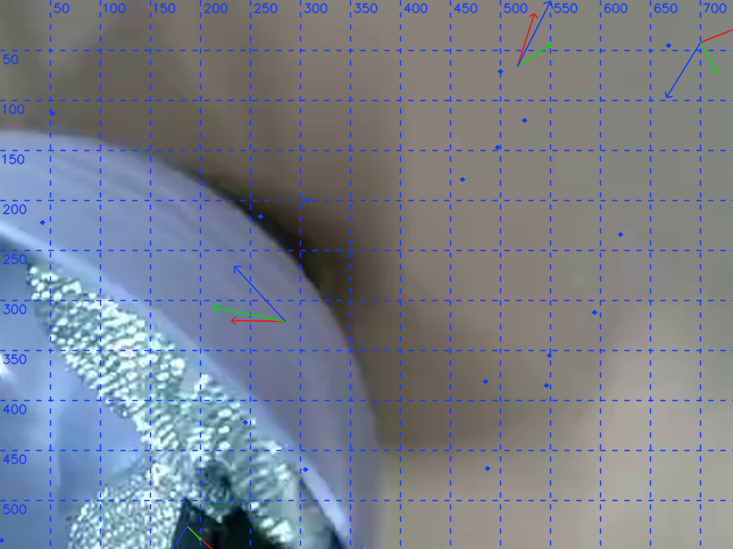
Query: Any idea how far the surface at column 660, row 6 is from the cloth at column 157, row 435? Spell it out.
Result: eleven centimetres
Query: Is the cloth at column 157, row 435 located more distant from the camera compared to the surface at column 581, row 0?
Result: yes
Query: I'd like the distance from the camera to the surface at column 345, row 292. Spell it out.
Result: sixteen centimetres
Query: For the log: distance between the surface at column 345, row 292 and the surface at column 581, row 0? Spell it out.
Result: seven centimetres
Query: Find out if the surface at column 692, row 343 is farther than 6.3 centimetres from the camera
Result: yes
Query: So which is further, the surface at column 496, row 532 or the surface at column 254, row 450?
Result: the surface at column 496, row 532
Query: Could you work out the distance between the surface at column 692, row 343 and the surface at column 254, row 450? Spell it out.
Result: eight centimetres
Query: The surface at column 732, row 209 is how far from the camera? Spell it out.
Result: thirteen centimetres
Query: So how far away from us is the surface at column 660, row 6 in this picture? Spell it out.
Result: eleven centimetres
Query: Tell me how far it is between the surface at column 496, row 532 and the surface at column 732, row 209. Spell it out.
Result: ten centimetres
